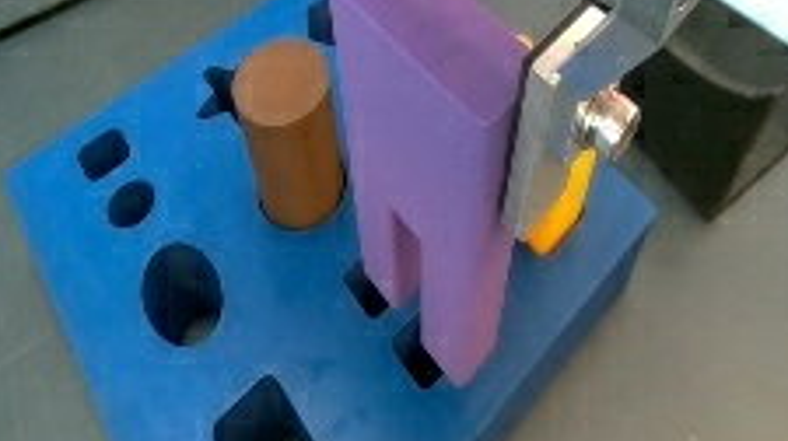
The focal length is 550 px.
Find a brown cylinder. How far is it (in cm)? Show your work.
Location: (288, 138)
Opposite edges: (246, 141), (332, 128)
Size in pixels = √((332 - 246)² + (141 - 128)²) = 87 px
Physical size ≈ 3.6 cm
Distance = focal length × physical size / size in pixels = 550 × 3.6 / 87 = 22.8 cm
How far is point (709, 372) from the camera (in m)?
0.273
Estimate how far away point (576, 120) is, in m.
0.118
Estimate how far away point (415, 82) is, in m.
0.128
